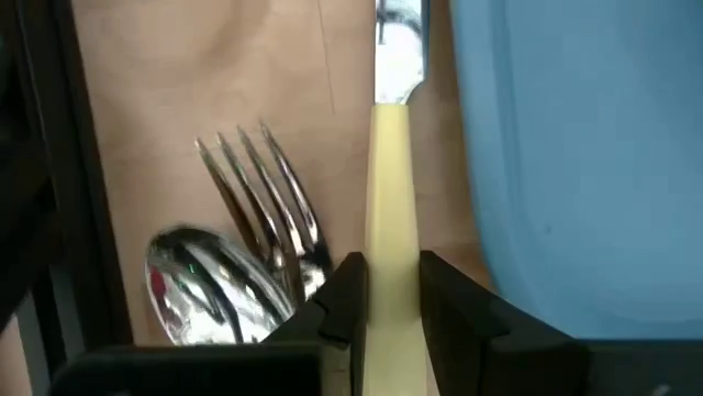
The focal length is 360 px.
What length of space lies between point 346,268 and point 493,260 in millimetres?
46

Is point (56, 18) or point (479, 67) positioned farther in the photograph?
point (56, 18)

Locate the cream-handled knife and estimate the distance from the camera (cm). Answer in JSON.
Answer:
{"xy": [391, 209], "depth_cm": 10.6}

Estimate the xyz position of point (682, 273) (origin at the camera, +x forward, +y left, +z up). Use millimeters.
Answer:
(121, -113, -25)

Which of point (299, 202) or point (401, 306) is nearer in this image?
point (401, 306)

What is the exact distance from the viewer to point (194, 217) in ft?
0.441

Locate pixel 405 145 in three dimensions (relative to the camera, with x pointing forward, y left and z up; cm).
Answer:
(11.2, -1.6, 1.8)

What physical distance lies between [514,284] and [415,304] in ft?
0.106

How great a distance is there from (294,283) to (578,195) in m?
0.103

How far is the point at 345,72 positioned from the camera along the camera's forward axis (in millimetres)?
122

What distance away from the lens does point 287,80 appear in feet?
0.405

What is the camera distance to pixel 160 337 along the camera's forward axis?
0.141 metres

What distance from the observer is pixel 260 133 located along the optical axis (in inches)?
4.92

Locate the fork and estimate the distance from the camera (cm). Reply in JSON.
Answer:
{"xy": [289, 228], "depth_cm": 12.4}

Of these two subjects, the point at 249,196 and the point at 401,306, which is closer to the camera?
the point at 401,306

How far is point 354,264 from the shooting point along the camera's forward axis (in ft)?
0.314

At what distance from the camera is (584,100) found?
12.1cm

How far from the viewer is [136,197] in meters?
0.137

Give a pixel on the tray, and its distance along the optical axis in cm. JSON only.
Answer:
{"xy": [581, 165], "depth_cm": 12.3}

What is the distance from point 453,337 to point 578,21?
114 millimetres
